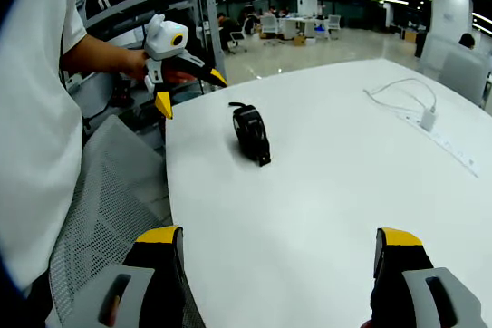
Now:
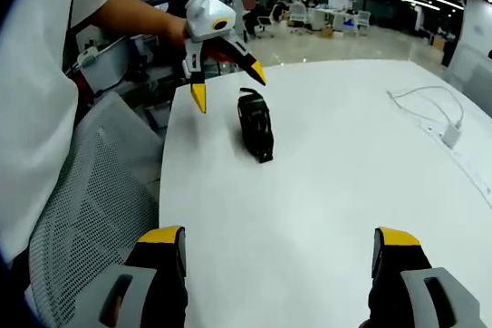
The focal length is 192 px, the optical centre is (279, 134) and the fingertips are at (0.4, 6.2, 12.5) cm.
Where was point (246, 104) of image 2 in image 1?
[241, 115]
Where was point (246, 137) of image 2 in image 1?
[242, 145]
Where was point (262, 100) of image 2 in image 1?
[255, 110]
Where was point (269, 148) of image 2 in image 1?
[266, 152]
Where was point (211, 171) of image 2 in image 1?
[214, 180]
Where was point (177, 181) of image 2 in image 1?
[185, 193]
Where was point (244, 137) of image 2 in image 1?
[241, 145]
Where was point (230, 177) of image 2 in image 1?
[234, 182]
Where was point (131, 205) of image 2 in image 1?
[144, 221]
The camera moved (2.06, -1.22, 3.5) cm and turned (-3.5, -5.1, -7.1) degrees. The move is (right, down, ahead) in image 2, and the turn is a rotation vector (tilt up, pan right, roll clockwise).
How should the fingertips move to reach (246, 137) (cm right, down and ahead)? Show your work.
In image 1: (242, 145)
Lens distortion: too large to triangulate
Estimated depth ≈ 32.9 cm
Right of the camera = (x - centre x) × depth / focal length = (246 - 279) × 32.9 / 192 = -5.7 cm
Down from the camera = (y - centre y) × depth / focal length = (137 - 134) × 32.9 / 192 = 0.5 cm
Offset = (right, down, depth) - fingertips = (-5.7, 0.5, 32.9) - (0.4, 6.2, 12.5) = (-6.1, -5.7, 20.4) cm
If I closed now, would that point be between the fingertips? no
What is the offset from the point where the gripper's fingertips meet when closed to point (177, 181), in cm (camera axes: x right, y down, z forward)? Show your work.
In image 1: (185, 193)
Lens distortion: noticeable, but triangulation still works here
Corrected for the turn = (185, 193) rotated by (3.5, 5.1, 7.1) degrees = (201, 168)
Disparity in x = 201 - 177 = 24 px
Pixels from centre = 201 - 279 = -78 px
Depth = (focal length × move right - pixels from centre × move ahead) / disparity = (192 × 2.06 - (-78) × 3.5) / 24 = (395.52 - (-273)) / 24 = 668.52 / 24 = 27.9 cm
Right of the camera ≈ -16.8 cm
Down from the camera ≈ 7.7 cm
Offset = (right, down, depth) - fingertips = (-16.8, 7.7, 27.9) - (0.4, 6.2, 12.5) = (-17.2, 1.5, 15.4) cm
If I closed now, would that point be between the fingertips? no
